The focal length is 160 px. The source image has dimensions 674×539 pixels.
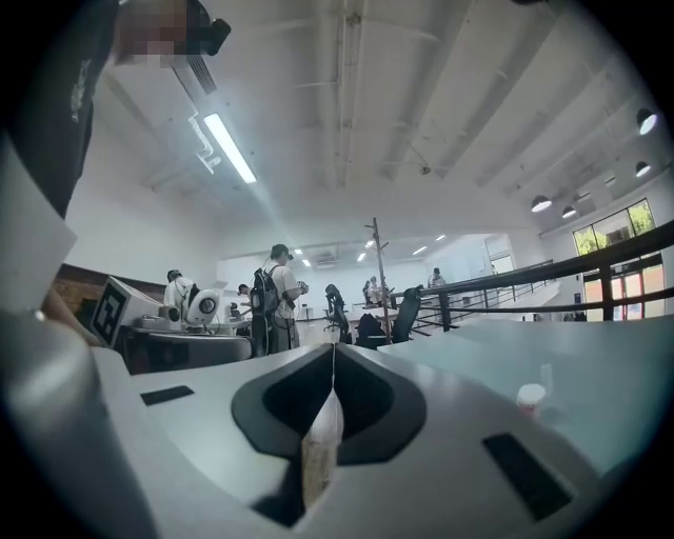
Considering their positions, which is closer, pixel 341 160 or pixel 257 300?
pixel 257 300

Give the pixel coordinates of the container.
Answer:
[530, 397]

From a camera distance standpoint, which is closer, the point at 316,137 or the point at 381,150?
the point at 316,137

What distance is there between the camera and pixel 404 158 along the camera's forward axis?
291.7cm

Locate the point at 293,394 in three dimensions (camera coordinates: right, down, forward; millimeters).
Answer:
(-21, 64, 65)

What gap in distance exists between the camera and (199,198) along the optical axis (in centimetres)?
274.0

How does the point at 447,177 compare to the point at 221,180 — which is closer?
the point at 221,180

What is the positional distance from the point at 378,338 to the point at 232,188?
3787 millimetres

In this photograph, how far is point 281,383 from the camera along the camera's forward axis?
2.37 inches

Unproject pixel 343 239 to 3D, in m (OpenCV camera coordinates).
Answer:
(0.189, -0.611, 3.616)

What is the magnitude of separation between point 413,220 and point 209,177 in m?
4.711

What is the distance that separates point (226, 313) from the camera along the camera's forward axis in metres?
3.399

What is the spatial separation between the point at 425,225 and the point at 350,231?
2062 mm

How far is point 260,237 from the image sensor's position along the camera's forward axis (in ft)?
11.246

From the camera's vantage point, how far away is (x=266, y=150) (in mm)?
2305

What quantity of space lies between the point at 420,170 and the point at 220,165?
3638 mm

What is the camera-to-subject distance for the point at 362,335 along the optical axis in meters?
1.784

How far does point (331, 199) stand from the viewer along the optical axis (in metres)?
3.621
